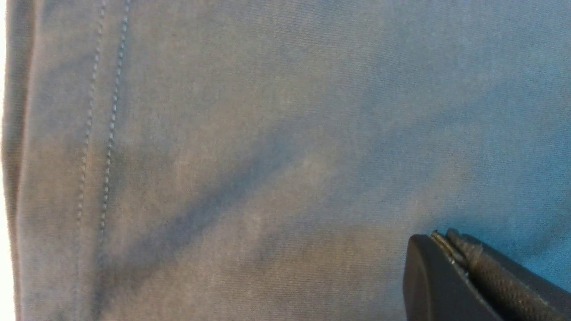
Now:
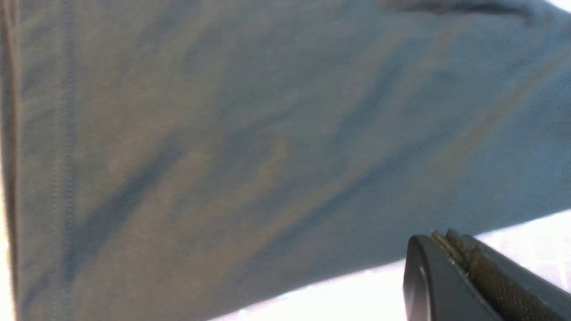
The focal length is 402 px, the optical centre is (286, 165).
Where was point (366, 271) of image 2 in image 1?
out of view
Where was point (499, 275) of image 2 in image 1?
on the gripper
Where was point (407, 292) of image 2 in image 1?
on the gripper
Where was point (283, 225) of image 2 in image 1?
hidden
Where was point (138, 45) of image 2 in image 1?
out of view
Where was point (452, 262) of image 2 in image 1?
on the gripper
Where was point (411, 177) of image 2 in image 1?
out of view
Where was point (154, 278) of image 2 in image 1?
out of view
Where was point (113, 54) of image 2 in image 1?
out of view
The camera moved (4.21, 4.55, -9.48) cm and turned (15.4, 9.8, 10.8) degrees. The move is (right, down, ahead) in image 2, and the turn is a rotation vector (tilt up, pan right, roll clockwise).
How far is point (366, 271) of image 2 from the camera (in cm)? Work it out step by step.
Match in image 1: out of view, so can't triangulate
Depth ~ 28.5 cm
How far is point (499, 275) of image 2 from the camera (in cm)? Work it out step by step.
Match in image 1: it moves with the camera, so can't triangulate
Depth ~ 9.4 cm
